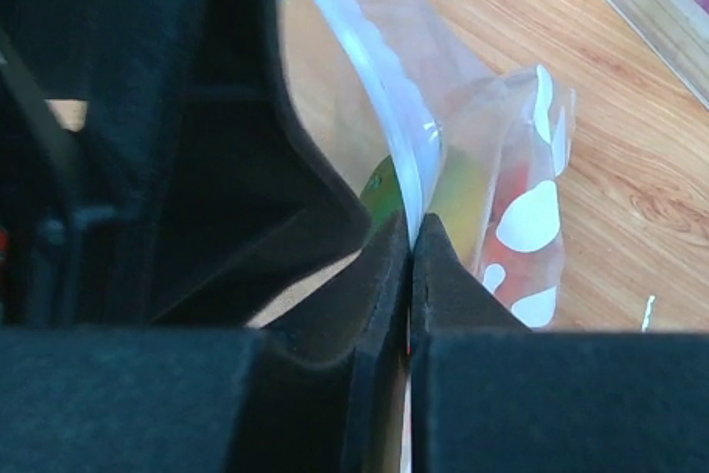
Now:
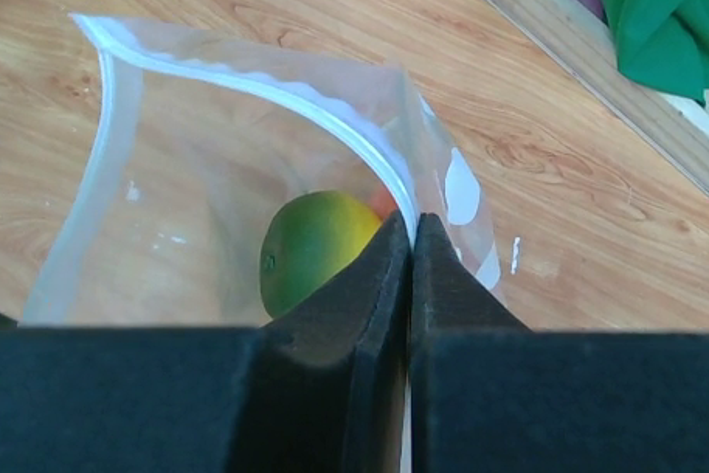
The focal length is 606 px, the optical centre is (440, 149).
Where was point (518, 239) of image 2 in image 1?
[653, 298]
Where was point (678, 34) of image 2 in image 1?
out of view
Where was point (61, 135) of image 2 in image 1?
hidden
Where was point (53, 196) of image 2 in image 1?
hidden
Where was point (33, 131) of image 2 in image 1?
hidden
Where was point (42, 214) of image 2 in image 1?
hidden
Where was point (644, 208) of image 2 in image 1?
out of view
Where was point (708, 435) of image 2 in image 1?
on the gripper
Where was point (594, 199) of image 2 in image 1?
out of view
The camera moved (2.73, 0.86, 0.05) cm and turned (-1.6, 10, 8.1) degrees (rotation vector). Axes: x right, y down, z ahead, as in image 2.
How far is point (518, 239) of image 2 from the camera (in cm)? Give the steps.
Same point in image 1: (653, 298)
Lens distortion: small
Corrected for the turn = (653, 298) rotated by (1.6, -10, -8.1) degrees = (556, 251)
Disparity in x = 556 - 518 = 38 px
Pixels from centre = 556 - 440 = 116 px
Depth = (focal length * move right - pixels from centre * move ahead) / disparity = (606 * 2.73 - 116 * 0.05) / 38 = (1654.38 - 5.8) / 38 = 1648.58 / 38 = 43.4 cm
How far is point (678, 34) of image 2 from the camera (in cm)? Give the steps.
Same point in image 1: out of view, so can't triangulate
Depth: about 44.6 cm
